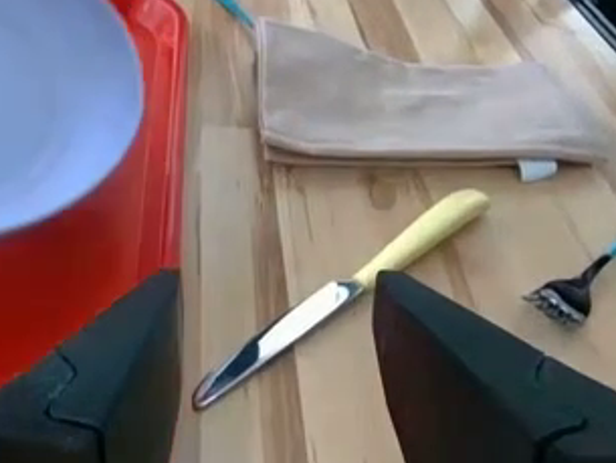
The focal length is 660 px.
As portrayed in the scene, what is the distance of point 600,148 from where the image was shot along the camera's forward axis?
46.4 cm

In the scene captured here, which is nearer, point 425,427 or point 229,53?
point 425,427

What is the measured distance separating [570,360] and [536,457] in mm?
297

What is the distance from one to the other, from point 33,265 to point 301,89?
206mm

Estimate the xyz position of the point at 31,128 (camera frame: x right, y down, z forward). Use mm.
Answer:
(-130, -48, 292)

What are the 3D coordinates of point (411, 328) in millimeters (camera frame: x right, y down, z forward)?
(14, 13, 92)

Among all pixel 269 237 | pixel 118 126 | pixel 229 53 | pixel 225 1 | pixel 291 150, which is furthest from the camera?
pixel 225 1

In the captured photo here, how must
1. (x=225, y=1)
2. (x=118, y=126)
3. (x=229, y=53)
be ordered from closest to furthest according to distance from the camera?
(x=118, y=126) → (x=229, y=53) → (x=225, y=1)

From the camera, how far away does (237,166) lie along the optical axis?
40.2 centimetres

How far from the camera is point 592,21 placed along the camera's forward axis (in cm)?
63.9

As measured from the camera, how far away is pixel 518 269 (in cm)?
38.0

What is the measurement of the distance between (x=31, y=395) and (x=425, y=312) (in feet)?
0.169

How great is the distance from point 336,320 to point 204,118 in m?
0.177

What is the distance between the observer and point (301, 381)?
0.304 meters

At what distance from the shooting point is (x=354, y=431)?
291 mm

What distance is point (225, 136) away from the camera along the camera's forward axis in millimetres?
422

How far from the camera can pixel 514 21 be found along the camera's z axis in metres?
0.611

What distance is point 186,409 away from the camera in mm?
283

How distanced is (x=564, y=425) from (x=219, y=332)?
0.856 feet

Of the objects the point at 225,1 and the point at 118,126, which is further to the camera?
the point at 225,1

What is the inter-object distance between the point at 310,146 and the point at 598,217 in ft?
0.603

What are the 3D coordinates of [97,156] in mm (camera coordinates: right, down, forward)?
(-94, -33, 283)
